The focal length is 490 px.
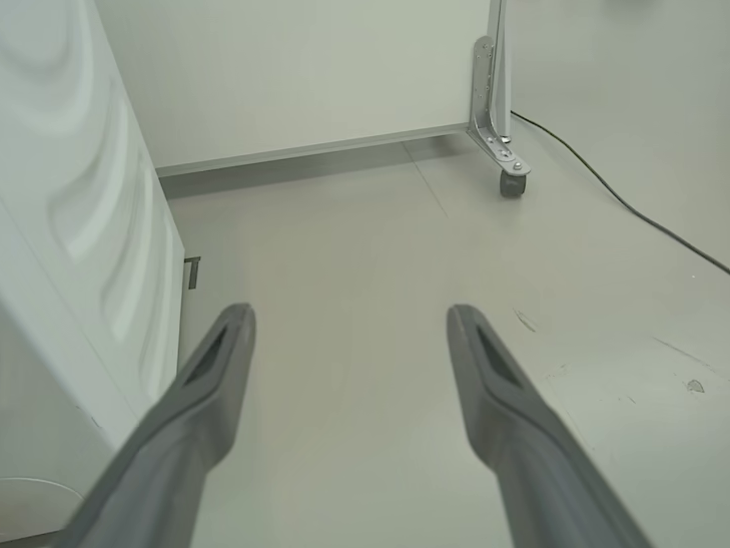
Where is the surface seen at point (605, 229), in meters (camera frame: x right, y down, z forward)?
(0.376, -0.068, 0.799)

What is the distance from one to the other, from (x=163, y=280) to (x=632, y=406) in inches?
22.99

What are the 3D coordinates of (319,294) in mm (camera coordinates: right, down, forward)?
(-68, 30, 717)

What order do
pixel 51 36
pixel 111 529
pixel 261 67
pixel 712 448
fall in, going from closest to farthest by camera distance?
pixel 111 529, pixel 51 36, pixel 712 448, pixel 261 67

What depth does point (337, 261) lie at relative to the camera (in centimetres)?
77.4

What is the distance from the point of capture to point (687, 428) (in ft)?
1.695

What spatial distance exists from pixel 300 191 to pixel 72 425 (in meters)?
0.684

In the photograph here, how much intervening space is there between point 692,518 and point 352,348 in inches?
15.36

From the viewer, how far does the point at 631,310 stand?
658mm

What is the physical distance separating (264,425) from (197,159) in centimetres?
53.3

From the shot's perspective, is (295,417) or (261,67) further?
(261,67)

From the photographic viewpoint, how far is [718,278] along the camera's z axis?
27.53 inches

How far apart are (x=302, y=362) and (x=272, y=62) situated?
1.624 ft

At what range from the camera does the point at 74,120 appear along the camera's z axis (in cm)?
43.2

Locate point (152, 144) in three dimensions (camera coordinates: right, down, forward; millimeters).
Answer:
(-370, -224, 839)

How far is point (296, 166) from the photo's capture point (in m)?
1.039

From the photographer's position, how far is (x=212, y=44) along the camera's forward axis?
76.7 centimetres

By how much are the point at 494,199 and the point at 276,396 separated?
1.752 feet

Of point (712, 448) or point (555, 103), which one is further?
point (555, 103)

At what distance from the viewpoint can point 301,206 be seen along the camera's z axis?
0.915 meters

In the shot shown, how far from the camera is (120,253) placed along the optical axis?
1.571ft

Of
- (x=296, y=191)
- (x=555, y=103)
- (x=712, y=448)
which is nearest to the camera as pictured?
(x=712, y=448)
